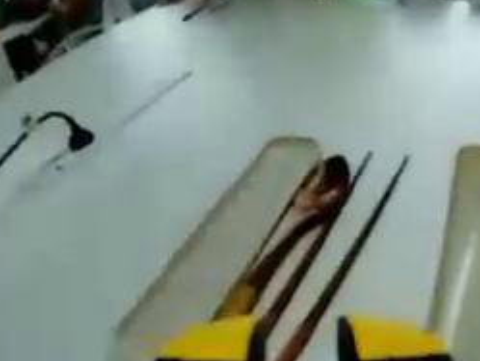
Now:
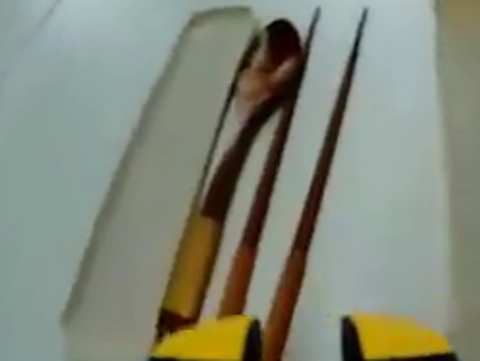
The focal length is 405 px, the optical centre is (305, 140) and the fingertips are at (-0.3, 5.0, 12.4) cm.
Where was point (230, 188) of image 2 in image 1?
[272, 270]
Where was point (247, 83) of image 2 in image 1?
[302, 199]
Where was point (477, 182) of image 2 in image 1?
[454, 301]
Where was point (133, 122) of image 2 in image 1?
[209, 207]
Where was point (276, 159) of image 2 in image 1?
[310, 260]
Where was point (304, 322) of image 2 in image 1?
out of view
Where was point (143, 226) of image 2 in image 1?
[199, 282]
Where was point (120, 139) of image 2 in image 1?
[195, 217]
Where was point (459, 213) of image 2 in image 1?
[435, 321]
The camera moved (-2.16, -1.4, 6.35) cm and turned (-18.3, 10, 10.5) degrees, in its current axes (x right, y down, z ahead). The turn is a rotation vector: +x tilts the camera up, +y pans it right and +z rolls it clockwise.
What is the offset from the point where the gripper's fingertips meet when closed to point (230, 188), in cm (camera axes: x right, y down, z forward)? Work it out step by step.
Same point in image 1: (272, 270)
Lens distortion: too large to triangulate
Estimated depth ≈ 19.5 cm
Right of the camera = (x − centre x) × depth / focal length = (230 − 305) × 19.5 / 405 = -3.6 cm
Down from the camera = (y − centre y) × depth / focal length = (188 − 140) × 19.5 / 405 = 2.3 cm
From the fingertips = (right, down, depth) − fingertips = (-3.6, 2.3, 19.5) − (-0.3, 5.0, 12.4) = (-3.3, -2.7, 7.1) cm
Is that point where the fingertips would close? no
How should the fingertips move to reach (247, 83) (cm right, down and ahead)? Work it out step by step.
Same point in image 1: (302, 199)
Lens distortion: small
Corrected for the turn = (302, 199) rotated by (18.3, -10, -10.5) degrees = (229, 75)
Parallax in x = 229 − 247 = -18 px
Pixels from centre = 229 − 305 = -76 px
Depth = (focal length × move right − pixels from centre × move ahead) / parallax = (405 × (-2.16) − (-76) × 6.35) / (-18) = (-874.8 − (-482.6)) / (-18) = -392.2 / (-18) = 21.8 cm
Right of the camera = (x − centre x) × depth / focal length = (247 − 305) × 21.8 / 405 = -3.1 cm
Down from the camera = (y − centre y) × depth / focal length = (83 − 140) × 21.8 / 405 = -3.1 cm
From the fingertips = (right, down, depth) − fingertips = (-3.1, -3.1, 21.8) − (-0.3, 5.0, 12.4) = (-2.8, -8.1, 9.4) cm
Is that point where the fingertips would close? no
